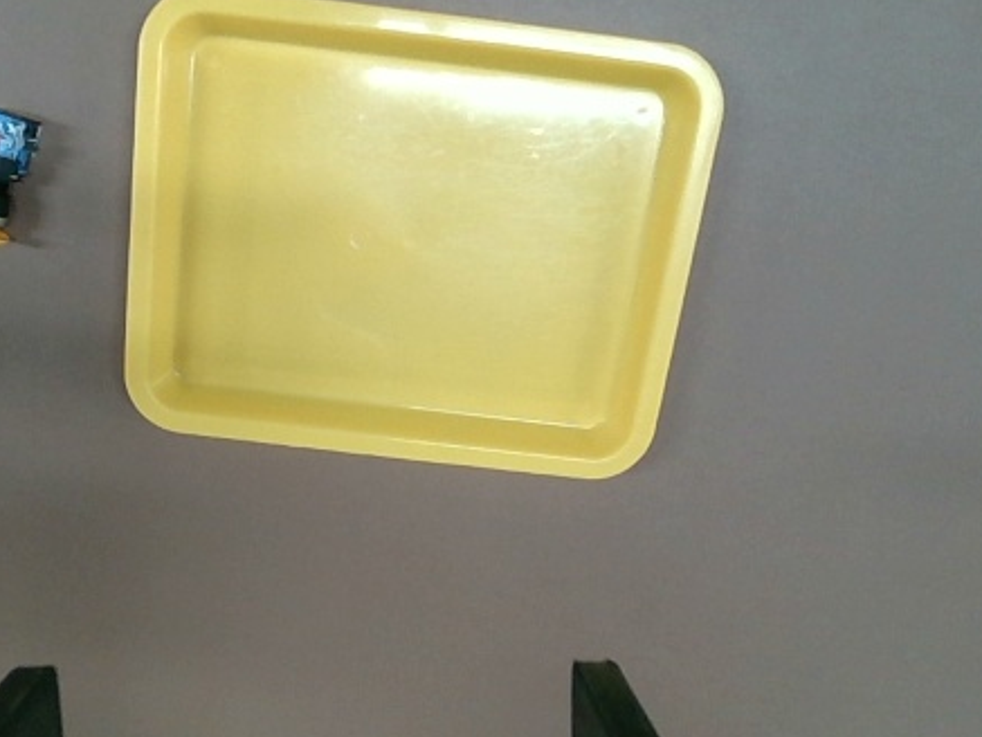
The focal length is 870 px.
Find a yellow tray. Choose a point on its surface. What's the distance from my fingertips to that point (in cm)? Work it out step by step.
Where the fingertips would meet: pixel (316, 677), depth ≈ 16.4 cm
Yellow tray: pixel (416, 228), depth ≈ 54.0 cm
Forward = object depth - fingertip depth = 54.0 - 16.4 = 37.6 cm
Right of the fingertips ≈ 3.7 cm
Down from the fingertips ≈ -14.2 cm
Total distance = √(forward² + right² + down²) = √(37.6² + 3.7² + (-14.2)²) = 40.4 cm
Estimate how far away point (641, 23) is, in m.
0.50
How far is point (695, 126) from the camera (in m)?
0.50
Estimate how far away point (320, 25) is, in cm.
48.8
